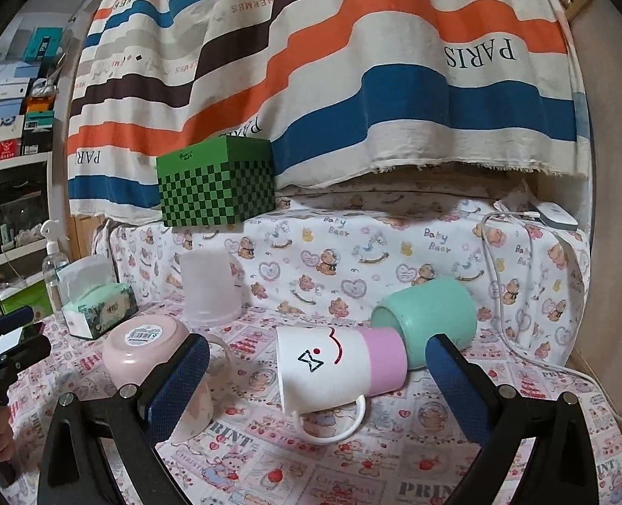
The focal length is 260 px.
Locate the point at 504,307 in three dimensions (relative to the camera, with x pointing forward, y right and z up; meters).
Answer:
(0.281, 0.267, -0.074)

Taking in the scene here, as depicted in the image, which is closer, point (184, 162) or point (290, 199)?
point (184, 162)

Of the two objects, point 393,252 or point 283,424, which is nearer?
point 283,424

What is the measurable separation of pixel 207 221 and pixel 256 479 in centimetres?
35.5

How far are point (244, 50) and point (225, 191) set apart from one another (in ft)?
0.960

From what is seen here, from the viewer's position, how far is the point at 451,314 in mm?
225

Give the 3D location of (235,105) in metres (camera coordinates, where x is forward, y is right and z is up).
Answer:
(0.430, -0.146, 0.284)

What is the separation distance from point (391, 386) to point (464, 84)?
0.383 metres

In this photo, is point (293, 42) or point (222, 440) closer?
point (222, 440)

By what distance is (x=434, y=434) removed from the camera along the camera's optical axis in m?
0.160

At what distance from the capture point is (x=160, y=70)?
0.436 m

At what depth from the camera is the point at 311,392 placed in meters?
0.175

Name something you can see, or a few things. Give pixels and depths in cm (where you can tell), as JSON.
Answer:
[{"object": "white cable", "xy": [500, 306]}, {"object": "mint green cup", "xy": [427, 318], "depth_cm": 22.2}, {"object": "wooden panel", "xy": [615, 228]}]

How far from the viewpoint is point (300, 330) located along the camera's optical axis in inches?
8.10

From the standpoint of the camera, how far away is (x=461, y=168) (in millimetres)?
398

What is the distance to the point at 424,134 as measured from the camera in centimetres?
22.2

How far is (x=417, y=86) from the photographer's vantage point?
20.9cm

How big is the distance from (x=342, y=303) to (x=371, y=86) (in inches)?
11.30
